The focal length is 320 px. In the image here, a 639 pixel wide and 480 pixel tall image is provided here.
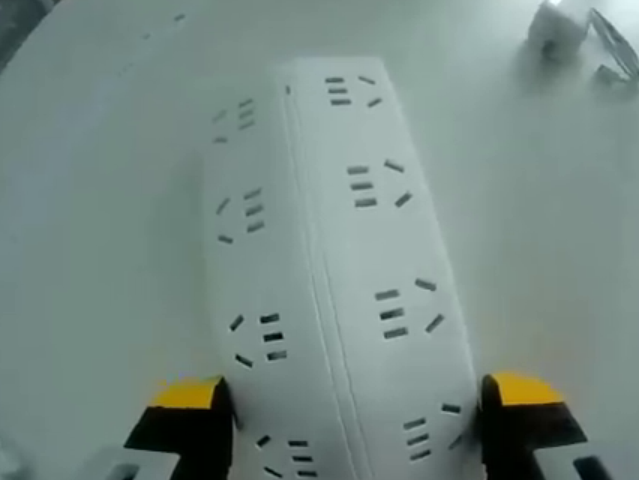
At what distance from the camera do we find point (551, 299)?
0.461 ft

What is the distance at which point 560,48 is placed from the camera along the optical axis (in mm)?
159

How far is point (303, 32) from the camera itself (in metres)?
0.20

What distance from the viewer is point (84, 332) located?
17.2 cm

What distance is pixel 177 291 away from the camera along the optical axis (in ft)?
0.55

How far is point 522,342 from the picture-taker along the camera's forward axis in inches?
5.47

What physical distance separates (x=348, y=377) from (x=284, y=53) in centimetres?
20.0

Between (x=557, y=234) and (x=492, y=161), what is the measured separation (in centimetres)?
5.9

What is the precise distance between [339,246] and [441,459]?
93 mm

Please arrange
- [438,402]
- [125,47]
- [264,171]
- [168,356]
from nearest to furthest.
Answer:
1. [438,402]
2. [264,171]
3. [168,356]
4. [125,47]

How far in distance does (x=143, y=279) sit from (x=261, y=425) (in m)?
0.12

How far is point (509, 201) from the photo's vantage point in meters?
0.15

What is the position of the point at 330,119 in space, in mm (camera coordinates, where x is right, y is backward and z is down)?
(4, -130, -52)

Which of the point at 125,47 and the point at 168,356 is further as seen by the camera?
the point at 125,47

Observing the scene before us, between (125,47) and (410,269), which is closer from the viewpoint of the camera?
(410,269)

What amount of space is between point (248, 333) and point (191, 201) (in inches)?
3.89

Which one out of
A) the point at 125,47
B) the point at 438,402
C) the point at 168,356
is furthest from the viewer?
the point at 125,47

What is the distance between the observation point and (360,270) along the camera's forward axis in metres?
0.11

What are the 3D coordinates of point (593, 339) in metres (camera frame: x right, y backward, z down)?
(0.161, -0.130, 0.062)

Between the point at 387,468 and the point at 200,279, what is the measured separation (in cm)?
13.1

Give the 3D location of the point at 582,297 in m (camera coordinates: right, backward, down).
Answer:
(0.153, -0.137, 0.035)

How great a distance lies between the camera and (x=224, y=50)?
20.1 cm
